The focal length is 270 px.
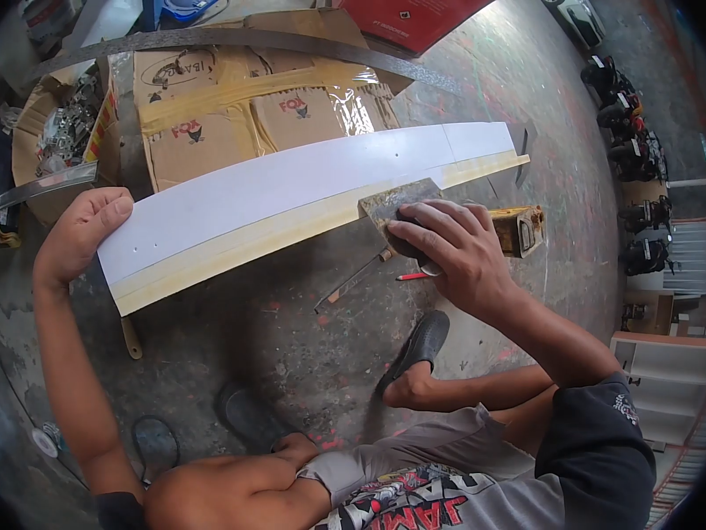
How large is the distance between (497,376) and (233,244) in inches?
20.64

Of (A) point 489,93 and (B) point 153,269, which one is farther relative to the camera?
(A) point 489,93

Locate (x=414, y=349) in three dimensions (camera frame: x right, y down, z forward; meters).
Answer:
(0.155, 0.212, 0.653)

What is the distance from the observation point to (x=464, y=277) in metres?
0.258

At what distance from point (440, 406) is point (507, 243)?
0.400 m

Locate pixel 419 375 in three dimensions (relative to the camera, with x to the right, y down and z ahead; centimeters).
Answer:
(15.5, 25.6, 58.5)

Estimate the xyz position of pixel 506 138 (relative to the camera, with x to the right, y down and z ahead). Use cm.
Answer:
(32.5, -26.2, 45.7)

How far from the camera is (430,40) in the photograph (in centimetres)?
42.7

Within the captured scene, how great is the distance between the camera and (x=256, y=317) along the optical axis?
0.529 metres

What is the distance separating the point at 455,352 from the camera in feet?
2.648

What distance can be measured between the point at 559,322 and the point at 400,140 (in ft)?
1.029

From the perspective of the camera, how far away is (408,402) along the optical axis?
57.3cm

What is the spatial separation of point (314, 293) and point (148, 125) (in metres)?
0.460

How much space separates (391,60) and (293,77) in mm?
171

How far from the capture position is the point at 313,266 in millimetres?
580

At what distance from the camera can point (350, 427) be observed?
2.055ft

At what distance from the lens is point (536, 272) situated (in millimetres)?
1058

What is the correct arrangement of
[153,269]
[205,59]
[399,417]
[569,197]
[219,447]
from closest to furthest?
[153,269]
[205,59]
[219,447]
[399,417]
[569,197]

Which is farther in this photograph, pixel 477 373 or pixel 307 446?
pixel 477 373

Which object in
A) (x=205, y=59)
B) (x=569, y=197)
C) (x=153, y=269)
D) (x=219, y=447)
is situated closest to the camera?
(x=153, y=269)

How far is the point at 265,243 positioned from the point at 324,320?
14.39 inches

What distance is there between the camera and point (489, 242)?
263 millimetres

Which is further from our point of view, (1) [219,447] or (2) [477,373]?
(2) [477,373]
